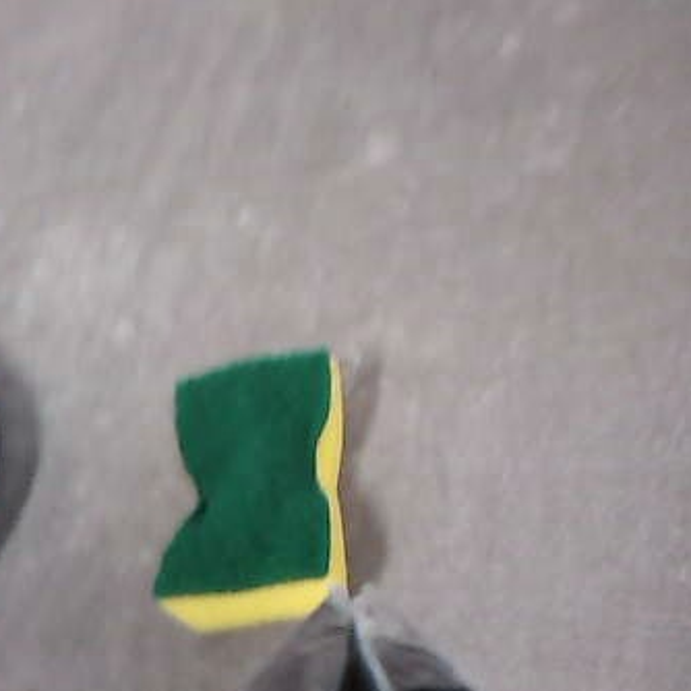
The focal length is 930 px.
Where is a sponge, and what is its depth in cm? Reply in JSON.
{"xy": [257, 555], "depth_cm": 32.2}
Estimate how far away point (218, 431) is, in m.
0.35
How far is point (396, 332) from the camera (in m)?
0.39
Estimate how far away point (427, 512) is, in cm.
34.4
